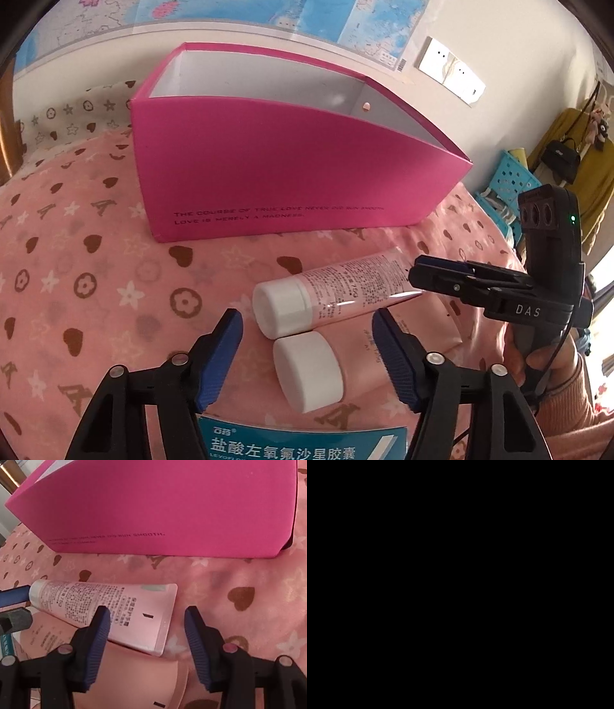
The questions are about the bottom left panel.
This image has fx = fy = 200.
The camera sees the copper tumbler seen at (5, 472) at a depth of 34.8 cm.
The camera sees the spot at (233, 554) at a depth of 13.5 cm.
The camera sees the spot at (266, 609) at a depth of 10.8 cm.
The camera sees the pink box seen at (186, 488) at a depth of 9.8 cm.
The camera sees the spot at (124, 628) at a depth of 13.1 cm.
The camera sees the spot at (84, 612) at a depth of 14.4 cm.
